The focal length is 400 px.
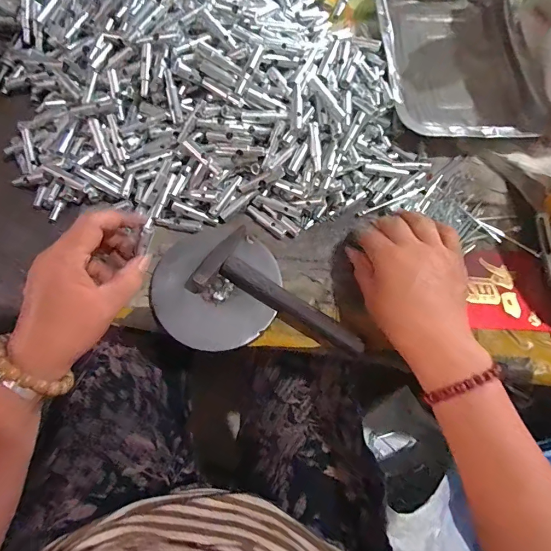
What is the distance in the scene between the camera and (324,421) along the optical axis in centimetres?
45.4

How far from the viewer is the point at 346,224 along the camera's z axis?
0.437 meters

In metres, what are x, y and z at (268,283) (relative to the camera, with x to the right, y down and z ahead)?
(-0.007, 0.007, 0.396)

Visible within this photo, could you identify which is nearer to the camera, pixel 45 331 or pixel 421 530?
pixel 45 331

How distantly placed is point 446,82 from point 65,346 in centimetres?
52.7

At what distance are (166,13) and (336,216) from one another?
0.925 ft

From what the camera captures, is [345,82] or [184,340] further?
[345,82]

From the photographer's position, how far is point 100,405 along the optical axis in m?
0.453

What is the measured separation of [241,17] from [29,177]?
0.926 ft

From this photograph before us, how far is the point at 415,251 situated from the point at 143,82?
1.065 ft

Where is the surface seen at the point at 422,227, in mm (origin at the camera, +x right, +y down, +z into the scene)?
(133, -43, 360)

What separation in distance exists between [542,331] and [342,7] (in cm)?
47.8

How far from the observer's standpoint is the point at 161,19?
0.413 m

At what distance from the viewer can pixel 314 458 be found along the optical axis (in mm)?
447

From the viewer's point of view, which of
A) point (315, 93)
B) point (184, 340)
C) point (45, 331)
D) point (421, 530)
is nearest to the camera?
point (45, 331)

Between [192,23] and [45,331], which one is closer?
[45,331]

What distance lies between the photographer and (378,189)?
0.448 metres

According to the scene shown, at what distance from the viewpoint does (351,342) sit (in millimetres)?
373

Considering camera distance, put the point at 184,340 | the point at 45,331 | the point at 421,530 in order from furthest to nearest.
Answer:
the point at 421,530 → the point at 184,340 → the point at 45,331

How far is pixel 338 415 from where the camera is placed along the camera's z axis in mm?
461

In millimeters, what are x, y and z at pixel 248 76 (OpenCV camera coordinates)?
(-27, -198, 392)

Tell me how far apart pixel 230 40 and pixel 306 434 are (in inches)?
17.04

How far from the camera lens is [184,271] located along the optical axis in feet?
1.320
